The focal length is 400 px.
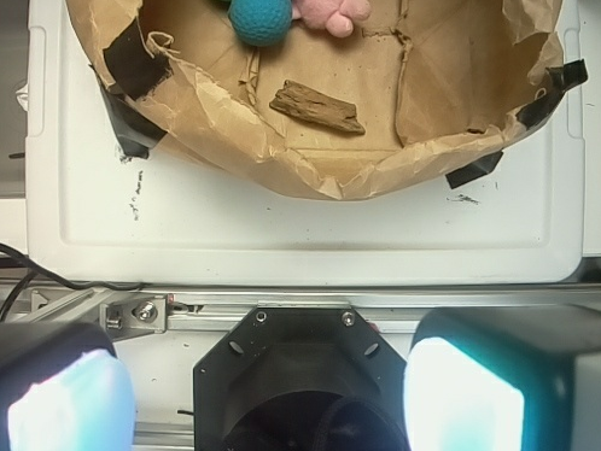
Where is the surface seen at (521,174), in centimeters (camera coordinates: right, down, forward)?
(16.0, -3.7, 29.8)

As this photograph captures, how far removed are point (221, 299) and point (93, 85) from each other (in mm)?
182

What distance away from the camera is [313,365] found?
23.7 centimetres

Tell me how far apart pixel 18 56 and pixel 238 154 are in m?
0.31

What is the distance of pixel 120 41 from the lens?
155mm

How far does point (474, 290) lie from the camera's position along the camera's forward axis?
0.30 meters

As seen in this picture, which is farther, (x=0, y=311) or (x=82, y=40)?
(x=0, y=311)

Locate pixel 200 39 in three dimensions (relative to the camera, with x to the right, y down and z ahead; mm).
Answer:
(-69, -132, 269)

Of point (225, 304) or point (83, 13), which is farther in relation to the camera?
point (225, 304)

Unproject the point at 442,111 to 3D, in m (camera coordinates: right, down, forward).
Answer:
(0.100, -0.080, 0.285)

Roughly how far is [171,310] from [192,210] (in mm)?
74

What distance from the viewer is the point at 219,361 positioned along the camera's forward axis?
275 mm

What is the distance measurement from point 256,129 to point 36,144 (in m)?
0.20

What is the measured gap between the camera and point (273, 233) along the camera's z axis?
286mm

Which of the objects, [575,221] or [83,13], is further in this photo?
[575,221]

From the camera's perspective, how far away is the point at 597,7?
29.4 centimetres

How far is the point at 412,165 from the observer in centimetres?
16.3

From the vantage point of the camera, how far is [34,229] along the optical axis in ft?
0.88

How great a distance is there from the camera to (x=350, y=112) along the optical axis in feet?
0.91

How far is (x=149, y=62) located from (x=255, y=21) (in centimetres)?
10.5

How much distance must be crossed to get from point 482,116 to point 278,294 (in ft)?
0.61
